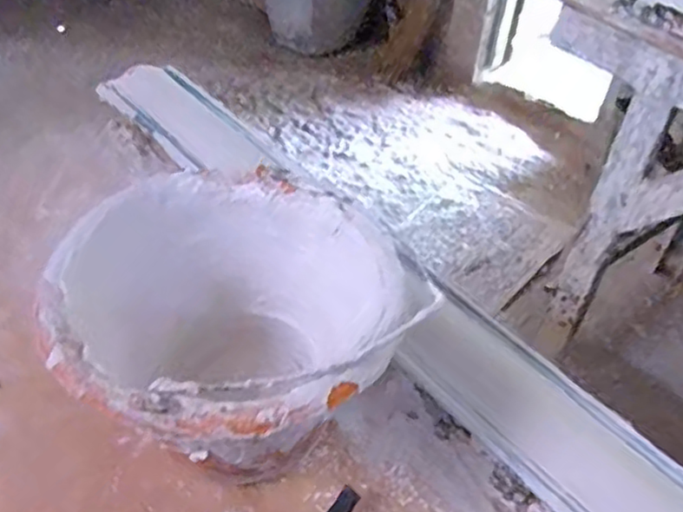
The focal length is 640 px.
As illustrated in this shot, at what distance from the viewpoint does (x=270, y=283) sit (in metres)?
0.57

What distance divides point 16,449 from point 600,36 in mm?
1256

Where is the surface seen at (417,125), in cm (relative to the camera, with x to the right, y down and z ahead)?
(27.4, -48.3, 267.1)

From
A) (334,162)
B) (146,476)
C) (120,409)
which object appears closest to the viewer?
(120,409)

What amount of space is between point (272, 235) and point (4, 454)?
0.951ft

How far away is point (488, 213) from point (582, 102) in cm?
73.1

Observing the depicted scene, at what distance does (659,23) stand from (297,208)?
1001 millimetres

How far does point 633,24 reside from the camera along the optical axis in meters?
1.30

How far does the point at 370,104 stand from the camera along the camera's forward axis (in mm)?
2829

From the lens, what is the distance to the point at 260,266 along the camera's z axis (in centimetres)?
56.6

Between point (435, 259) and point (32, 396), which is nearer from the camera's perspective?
point (32, 396)

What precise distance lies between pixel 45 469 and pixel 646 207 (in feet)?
4.00

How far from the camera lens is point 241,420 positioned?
14.10 inches

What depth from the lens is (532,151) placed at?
251.1 cm

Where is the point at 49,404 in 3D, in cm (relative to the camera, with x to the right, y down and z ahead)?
(-25.5, 12.9, 52.5)

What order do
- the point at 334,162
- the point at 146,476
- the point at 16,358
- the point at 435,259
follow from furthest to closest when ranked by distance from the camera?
the point at 334,162 → the point at 435,259 → the point at 16,358 → the point at 146,476

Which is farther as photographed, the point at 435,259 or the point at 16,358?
the point at 435,259

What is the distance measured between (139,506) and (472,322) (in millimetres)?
327

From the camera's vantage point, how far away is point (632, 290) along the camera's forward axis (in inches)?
81.02

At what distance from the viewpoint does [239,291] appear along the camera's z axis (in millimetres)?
573

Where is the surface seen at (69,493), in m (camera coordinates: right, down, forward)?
(-0.219, 0.190, 0.474)

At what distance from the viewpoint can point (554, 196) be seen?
7.575ft
